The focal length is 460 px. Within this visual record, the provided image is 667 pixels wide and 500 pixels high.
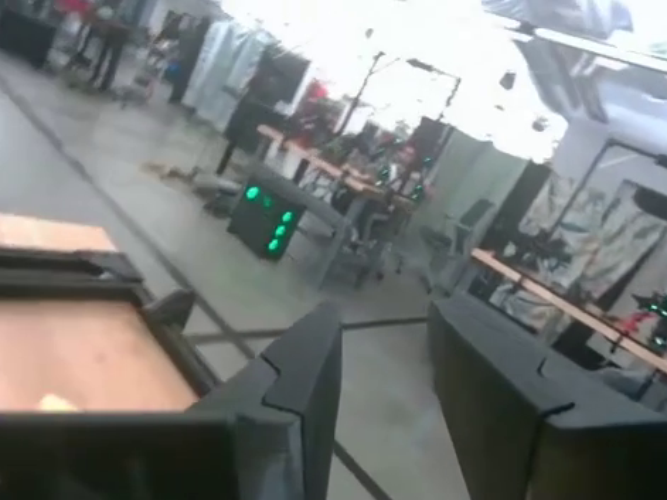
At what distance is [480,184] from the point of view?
161.67 inches

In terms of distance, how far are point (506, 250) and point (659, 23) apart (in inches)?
76.79

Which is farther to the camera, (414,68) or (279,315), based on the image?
(414,68)

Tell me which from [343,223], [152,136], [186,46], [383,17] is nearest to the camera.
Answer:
[343,223]

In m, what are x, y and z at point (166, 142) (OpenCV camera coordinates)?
(-1.835, -1.181, 4.992)

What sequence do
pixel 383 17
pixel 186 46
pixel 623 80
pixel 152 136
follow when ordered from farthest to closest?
1. pixel 152 136
2. pixel 186 46
3. pixel 383 17
4. pixel 623 80

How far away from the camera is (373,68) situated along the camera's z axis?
4.257m

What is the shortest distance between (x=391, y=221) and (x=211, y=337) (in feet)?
6.971

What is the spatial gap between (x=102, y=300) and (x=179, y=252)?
7.959 ft

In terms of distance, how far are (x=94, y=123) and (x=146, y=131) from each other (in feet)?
2.347

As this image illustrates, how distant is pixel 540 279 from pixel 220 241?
2227 mm

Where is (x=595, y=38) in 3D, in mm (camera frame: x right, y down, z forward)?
(2103, -1694, 3611)

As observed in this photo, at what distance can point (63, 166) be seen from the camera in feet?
10.441

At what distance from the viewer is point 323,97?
13.758ft

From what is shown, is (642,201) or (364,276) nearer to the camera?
(642,201)

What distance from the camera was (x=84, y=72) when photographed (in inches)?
188.28

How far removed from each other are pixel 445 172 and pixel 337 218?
4.335ft

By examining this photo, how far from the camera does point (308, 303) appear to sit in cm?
307.0

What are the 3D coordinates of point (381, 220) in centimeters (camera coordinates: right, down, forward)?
(40.7, -25.2, 386.6)

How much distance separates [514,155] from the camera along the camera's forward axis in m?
4.010

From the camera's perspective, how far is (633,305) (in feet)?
9.182

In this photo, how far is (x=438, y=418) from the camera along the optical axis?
96.68 inches
